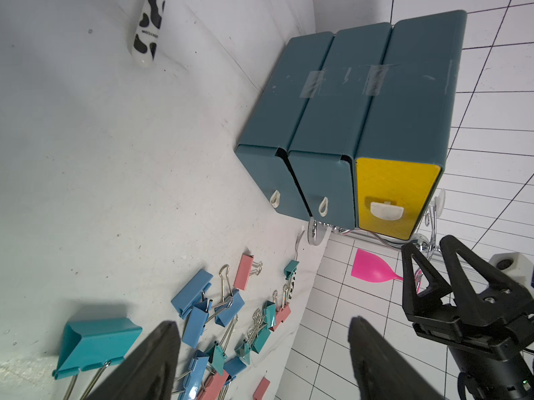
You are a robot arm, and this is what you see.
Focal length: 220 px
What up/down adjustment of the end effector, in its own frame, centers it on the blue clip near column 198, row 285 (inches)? Down by 4.8 in.
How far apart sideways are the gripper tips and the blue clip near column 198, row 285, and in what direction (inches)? Left by 2.8 in.
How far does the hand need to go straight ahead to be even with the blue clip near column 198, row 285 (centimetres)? 14.0 cm.
